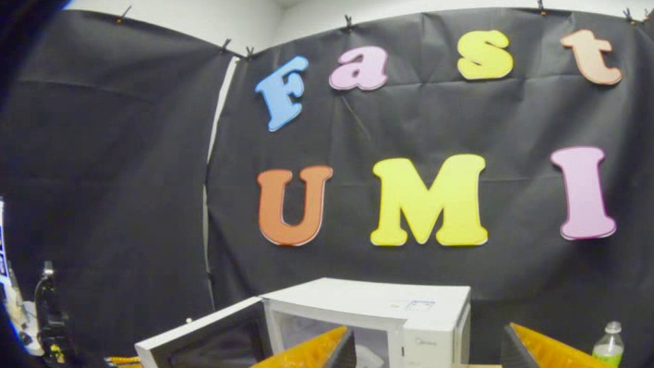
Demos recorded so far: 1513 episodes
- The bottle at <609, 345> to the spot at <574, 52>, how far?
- Straight-line distance, the bottle at <609, 345> to the spot at <574, 52>: 983 millimetres.
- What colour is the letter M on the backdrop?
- The M is yellow.
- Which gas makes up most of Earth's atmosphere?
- Nitrogen
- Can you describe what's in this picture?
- A white microwave with its door open sits in front of a black backdrop with colourful letters on it, with orange gripper fingers at the bottom edge.
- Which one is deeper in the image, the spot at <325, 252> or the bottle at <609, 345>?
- Of the bottle at <609, 345> and the spot at <325, 252>, the camera is farther from the spot at <325, 252>.
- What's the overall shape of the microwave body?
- Boxy, like a rectangular block
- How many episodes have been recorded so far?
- 1513 episodes
